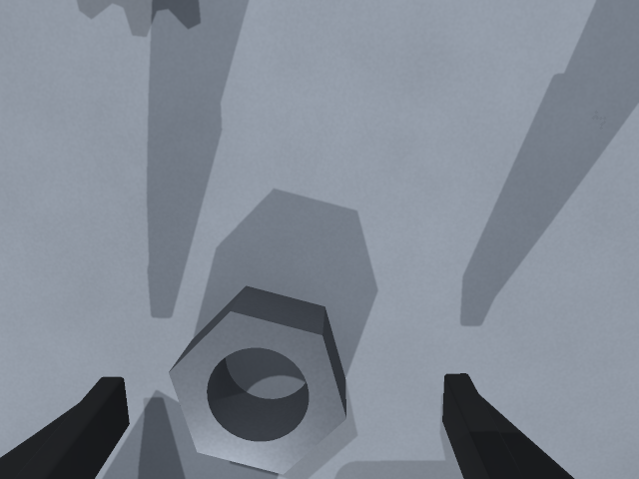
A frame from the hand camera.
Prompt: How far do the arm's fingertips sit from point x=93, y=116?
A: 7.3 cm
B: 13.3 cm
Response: A

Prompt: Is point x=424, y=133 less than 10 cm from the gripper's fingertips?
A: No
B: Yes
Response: B

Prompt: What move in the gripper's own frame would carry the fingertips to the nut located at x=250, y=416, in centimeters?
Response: left: 0.8 cm, down: 0.7 cm, forward: 0.5 cm

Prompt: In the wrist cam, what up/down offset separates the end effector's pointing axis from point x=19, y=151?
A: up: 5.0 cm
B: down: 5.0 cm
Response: A

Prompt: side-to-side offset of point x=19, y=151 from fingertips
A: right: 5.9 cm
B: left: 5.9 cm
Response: B

